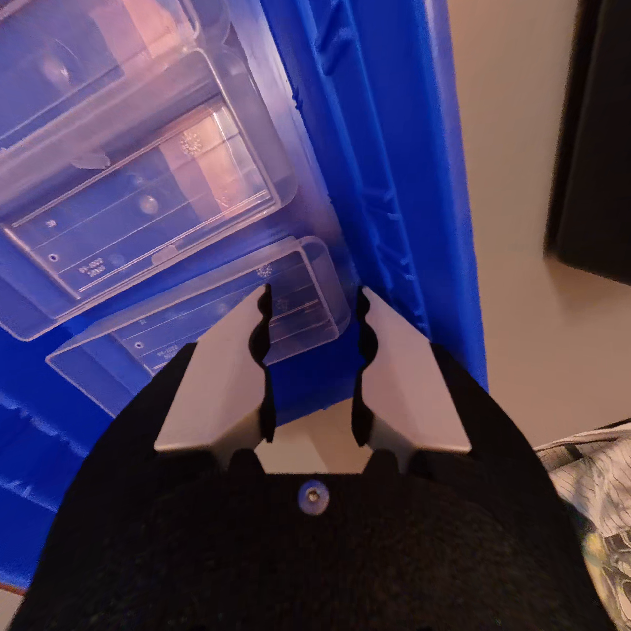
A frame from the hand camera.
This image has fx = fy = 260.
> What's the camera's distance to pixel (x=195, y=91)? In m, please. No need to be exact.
About 0.12 m from the camera.
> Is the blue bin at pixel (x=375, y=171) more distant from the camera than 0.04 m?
yes
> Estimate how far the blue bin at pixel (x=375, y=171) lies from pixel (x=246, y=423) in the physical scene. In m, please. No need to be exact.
About 0.09 m, straight-line.
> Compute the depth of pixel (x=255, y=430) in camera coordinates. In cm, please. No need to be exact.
Close to 7 cm.
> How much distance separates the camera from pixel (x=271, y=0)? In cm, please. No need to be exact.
10 cm.
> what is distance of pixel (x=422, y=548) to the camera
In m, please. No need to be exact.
I'd estimate 0.04 m.
